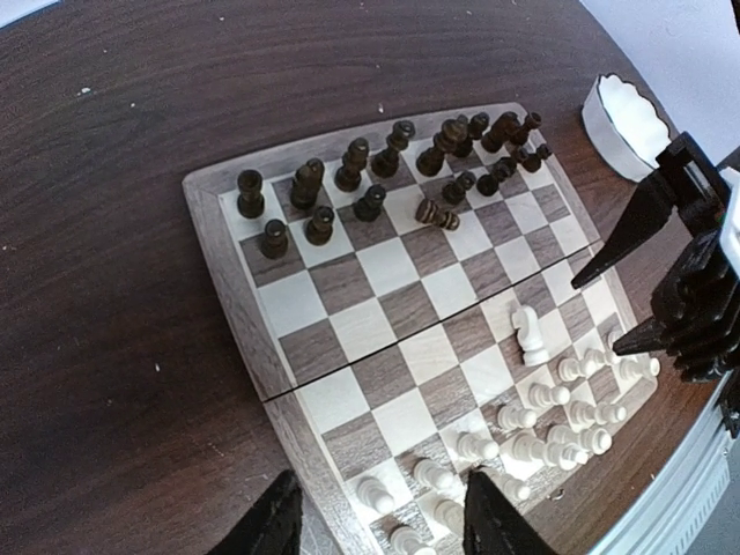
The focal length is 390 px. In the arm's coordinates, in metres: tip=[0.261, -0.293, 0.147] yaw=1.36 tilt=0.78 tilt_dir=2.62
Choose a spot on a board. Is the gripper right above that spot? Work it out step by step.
Board: pixel (374, 335)
Going straight down, the gripper lands at: (325, 448)
Error right in the image ≈ 0.026 m
Error up in the image ≈ 0.064 m
Image right, in the arm's axes = (cos(yaw), sin(yaw)) = (cos(1.36), sin(1.36)) = (0.209, 0.978)
Image up, in the arm's axes = (-sin(yaw), cos(yaw)) = (-0.978, 0.209)
Move = error right * image right + error up * image up = 0.026 * (0.209, 0.978) + 0.064 * (-0.978, 0.209) = (-0.057, 0.039) m
Goal = tip + move = (0.261, -0.293) + (-0.057, 0.039) = (0.204, -0.254) m
Distance to move = sqrt((-0.057)^2 + 0.039^2) = 0.069 m
Lined up (within 0.02 m)? 0.069 >= 0.02, so no
